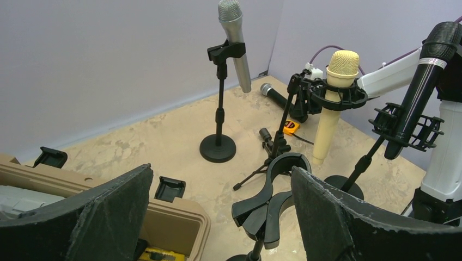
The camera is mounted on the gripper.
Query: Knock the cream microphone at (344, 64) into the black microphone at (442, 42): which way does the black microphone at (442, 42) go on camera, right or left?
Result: right
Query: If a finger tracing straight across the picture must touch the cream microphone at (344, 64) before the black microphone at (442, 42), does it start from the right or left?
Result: left
